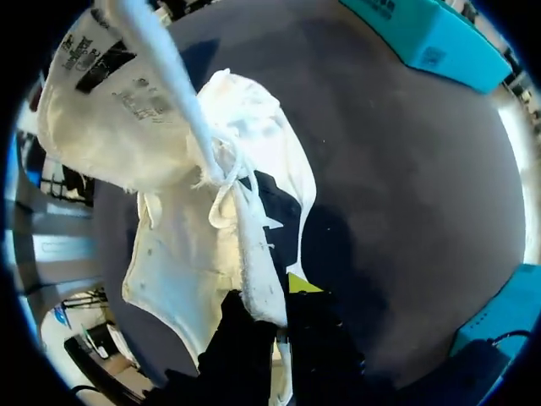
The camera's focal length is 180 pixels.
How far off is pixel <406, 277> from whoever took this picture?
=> 5.5 inches
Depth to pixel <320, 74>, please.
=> 6.8 inches
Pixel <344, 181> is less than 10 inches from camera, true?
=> yes
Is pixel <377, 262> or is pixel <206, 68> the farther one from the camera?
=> pixel <206, 68>
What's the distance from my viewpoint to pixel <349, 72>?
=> 6.6 inches
